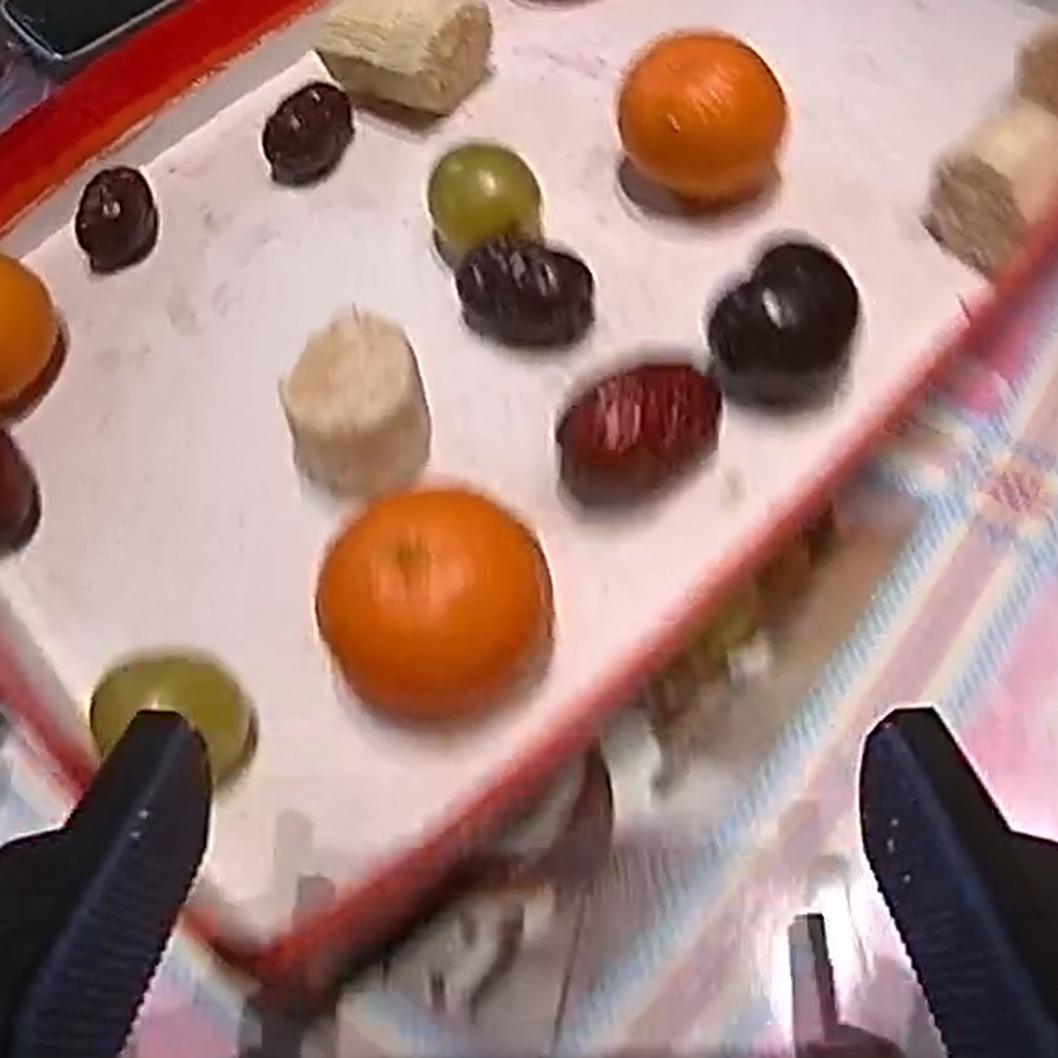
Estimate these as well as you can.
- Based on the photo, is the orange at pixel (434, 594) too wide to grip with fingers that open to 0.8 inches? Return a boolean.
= True
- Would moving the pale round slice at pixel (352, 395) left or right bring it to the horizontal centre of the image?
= right
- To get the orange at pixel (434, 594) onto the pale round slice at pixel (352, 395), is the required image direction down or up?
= up
